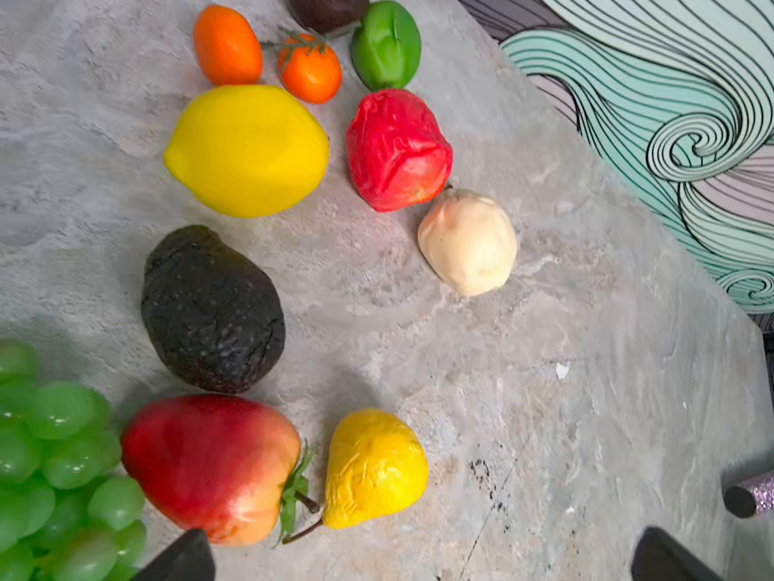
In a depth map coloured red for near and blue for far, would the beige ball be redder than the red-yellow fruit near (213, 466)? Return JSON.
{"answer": "no"}
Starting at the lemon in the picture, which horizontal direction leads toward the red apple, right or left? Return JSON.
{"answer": "right"}
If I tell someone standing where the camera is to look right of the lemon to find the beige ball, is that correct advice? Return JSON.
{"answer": "yes"}
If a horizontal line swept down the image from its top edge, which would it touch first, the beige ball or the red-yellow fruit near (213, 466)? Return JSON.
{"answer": "the beige ball"}
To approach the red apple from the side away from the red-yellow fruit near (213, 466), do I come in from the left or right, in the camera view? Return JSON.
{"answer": "right"}
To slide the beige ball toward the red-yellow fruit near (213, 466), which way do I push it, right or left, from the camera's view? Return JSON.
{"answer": "left"}
